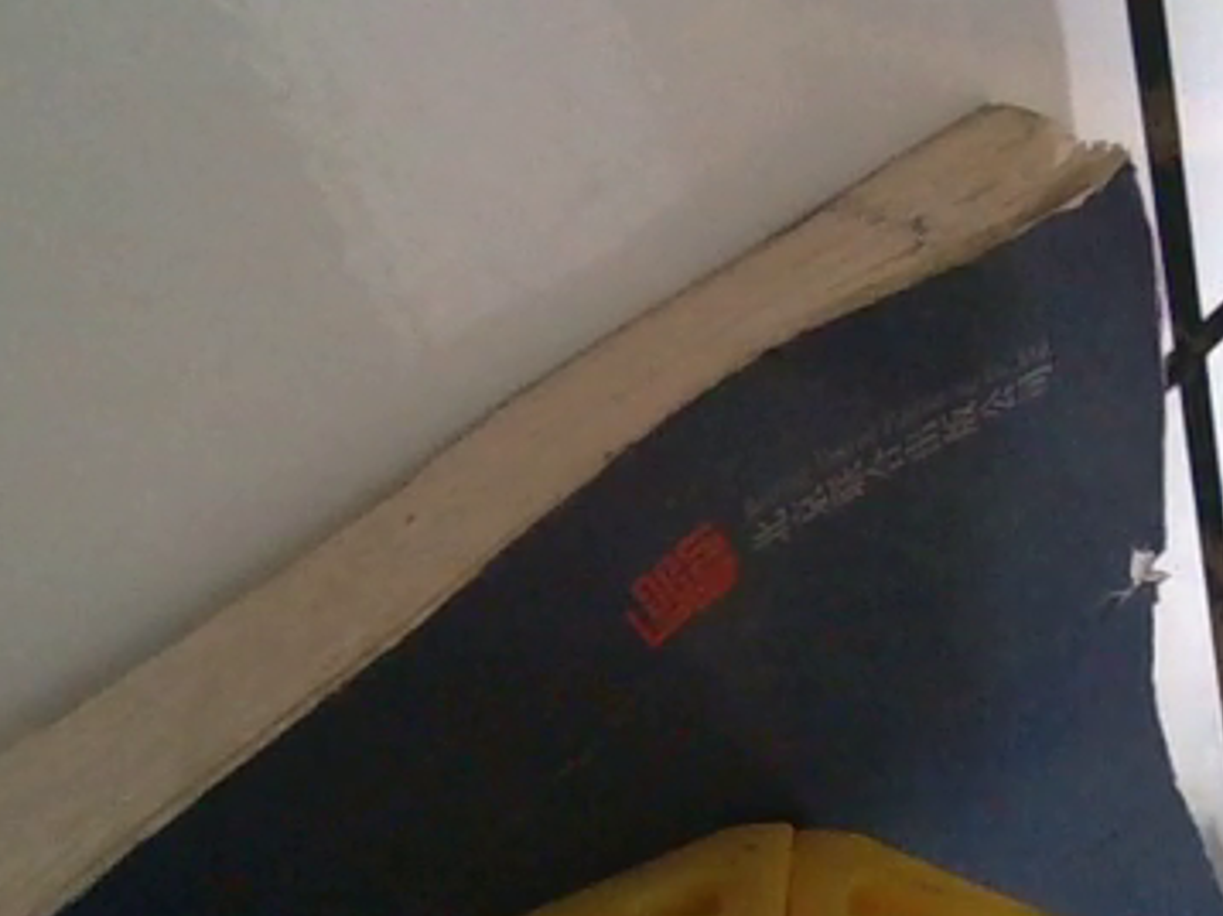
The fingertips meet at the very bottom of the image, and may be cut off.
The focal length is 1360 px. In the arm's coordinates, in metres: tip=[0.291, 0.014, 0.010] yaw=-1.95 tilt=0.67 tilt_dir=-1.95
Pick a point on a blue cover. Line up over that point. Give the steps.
Blue cover: pixel (951, 572)
Where the gripper would land: (698, 841)
Offset right in the picture ≈ 0.015 m
Offset up in the picture ≈ 0.023 m
Picture right, in the arm's axes = (cos(yaw), sin(yaw)) = (cos(-1.95), sin(-1.95)) = (-0.370, -0.929)
Picture up, in the arm's axes = (-sin(yaw), cos(yaw)) = (0.929, -0.370)
Move = offset right · picture right + offset up · picture up = 0.015 · (-0.370, -0.929) + 0.023 · (0.929, -0.370) = (0.016, -0.022) m
Goal = tip + move = (0.291, 0.014) + (0.016, -0.022) = (0.307, -0.008) m
Length of the move = √(0.016² + (-0.022)²) = 0.027 m
Lined up to begin with (within 0.02 m)? 0.027 ≥ 0.02, so no
